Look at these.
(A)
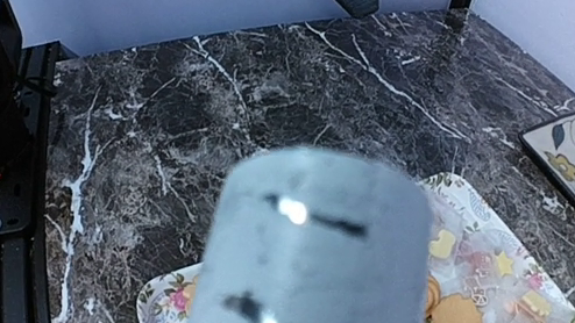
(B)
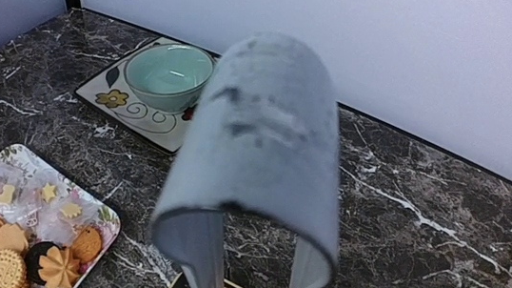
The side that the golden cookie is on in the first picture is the right.
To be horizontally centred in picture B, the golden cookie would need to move right.
